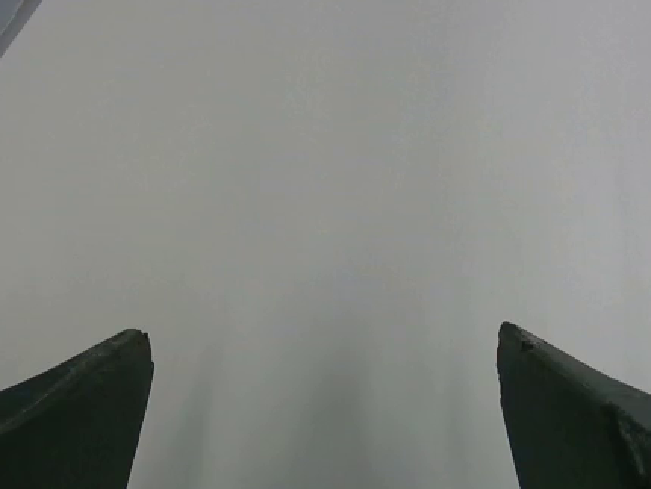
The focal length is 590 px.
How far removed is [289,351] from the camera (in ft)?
0.785

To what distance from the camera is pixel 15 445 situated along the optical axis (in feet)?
0.272

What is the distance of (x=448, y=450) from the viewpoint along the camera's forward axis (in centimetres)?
21.5

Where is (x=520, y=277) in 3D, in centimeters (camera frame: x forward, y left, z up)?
(25.5, -8.4, -1.4)

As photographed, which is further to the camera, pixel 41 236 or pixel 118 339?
pixel 41 236

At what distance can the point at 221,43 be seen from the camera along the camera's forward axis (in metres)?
0.353

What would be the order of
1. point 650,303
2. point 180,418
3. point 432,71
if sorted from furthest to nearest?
1. point 432,71
2. point 650,303
3. point 180,418

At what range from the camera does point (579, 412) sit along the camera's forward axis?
0.322 feet

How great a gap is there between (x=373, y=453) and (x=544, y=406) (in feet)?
0.373

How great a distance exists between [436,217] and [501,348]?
0.139 metres

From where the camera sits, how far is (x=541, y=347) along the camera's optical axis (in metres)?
0.123

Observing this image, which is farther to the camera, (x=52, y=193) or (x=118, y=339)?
(x=52, y=193)

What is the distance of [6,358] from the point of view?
24.2 centimetres

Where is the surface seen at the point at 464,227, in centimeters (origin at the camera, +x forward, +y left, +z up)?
(27.1, -6.3, 0.7)

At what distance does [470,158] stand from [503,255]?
0.190ft

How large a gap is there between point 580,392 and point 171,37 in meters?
0.329

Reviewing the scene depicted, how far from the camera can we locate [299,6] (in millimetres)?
370

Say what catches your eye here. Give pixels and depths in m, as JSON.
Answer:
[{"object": "white table", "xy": [355, 174], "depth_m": 0.292}]
